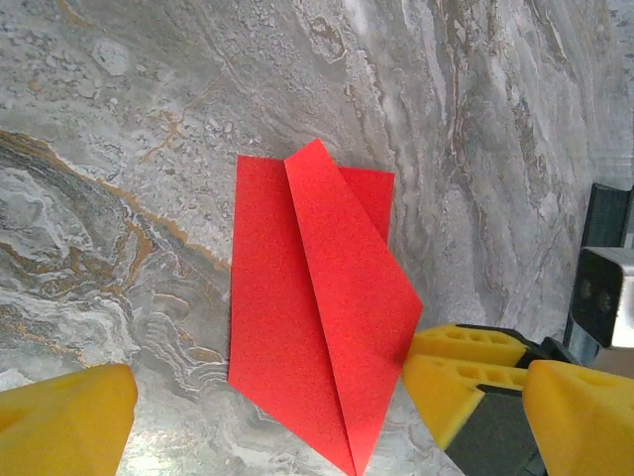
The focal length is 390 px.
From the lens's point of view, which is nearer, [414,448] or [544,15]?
[414,448]

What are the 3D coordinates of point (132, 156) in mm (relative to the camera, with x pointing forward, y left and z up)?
(131, 64, 28)

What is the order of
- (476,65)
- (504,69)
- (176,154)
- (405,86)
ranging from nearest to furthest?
(176,154) → (405,86) → (476,65) → (504,69)

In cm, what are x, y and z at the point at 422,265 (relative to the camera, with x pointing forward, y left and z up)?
(25.9, -6.7, -1.8)

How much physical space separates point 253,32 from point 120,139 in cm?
6.7

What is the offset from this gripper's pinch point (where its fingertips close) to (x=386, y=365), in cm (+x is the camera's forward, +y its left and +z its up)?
(11.7, -3.4, -3.3)

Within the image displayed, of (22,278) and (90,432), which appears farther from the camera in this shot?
(22,278)

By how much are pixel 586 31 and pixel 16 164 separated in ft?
1.59

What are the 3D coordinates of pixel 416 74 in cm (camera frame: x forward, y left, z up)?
(22.2, -5.4, 9.4)

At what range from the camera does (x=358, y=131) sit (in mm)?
199

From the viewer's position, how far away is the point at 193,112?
0.14 m

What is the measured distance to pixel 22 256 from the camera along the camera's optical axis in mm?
116

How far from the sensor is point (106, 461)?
83 millimetres

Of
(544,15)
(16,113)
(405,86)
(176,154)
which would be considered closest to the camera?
(16,113)

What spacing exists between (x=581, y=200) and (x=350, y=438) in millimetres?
420

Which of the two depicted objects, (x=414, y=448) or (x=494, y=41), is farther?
(x=414, y=448)

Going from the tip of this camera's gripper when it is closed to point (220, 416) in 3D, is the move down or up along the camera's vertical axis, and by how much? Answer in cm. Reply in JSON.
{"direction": "down", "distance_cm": 4.5}

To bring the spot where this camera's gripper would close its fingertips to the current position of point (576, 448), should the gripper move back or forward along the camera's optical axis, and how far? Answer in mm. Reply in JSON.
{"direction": "back", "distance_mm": 18}

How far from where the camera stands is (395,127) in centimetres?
21.8

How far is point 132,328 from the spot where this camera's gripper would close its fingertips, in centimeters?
8.5

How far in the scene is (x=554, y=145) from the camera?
37.8cm

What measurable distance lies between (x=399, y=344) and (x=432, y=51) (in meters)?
0.17

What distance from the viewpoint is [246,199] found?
0.16 m

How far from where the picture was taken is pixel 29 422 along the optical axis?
64 mm

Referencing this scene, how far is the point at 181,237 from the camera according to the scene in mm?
147

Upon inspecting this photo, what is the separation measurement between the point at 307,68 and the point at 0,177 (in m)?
0.12

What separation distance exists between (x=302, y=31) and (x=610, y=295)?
0.18m
